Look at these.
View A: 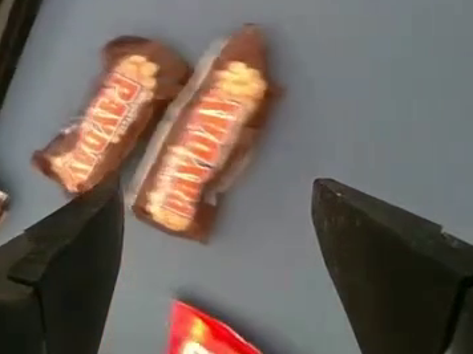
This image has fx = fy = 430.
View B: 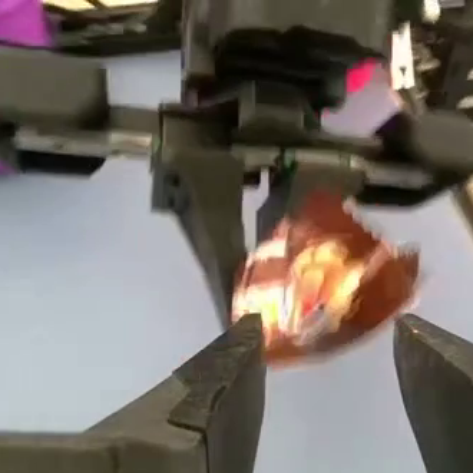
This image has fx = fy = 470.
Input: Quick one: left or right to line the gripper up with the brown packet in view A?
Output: left
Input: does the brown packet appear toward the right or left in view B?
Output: right
